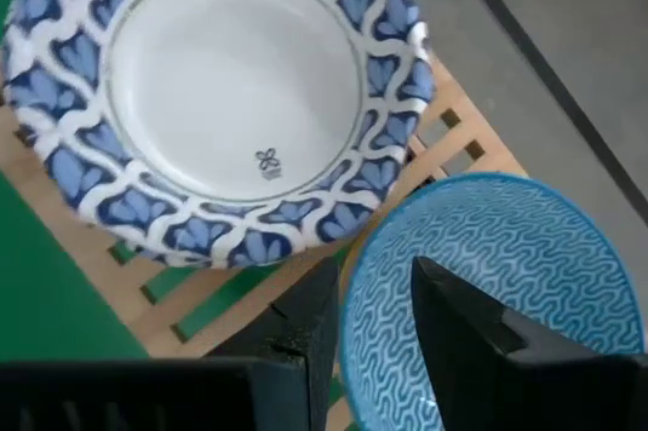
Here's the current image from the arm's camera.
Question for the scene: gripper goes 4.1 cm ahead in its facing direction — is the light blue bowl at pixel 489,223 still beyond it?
Yes
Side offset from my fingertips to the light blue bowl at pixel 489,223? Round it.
Right by 5 cm
